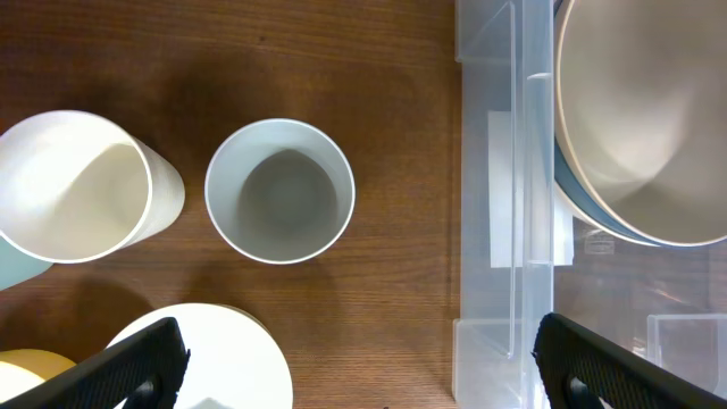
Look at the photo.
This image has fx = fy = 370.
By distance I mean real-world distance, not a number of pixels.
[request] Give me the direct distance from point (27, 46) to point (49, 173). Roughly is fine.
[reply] The distance of point (27, 46) from point (49, 173) is about 12 cm.
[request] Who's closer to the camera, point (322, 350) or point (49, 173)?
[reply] Between point (49, 173) and point (322, 350), the nearer to the camera turns out to be point (49, 173).
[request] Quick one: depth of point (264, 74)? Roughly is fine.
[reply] By my estimate, point (264, 74) is 28 cm from the camera.
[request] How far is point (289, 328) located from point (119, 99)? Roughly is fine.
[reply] From point (289, 328) to point (119, 99) it is 21 cm.
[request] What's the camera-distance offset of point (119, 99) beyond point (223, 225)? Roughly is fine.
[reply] Taking point (223, 225) as the reference, point (119, 99) is farther away by 7 cm.
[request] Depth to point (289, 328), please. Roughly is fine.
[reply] By my estimate, point (289, 328) is 27 cm from the camera.
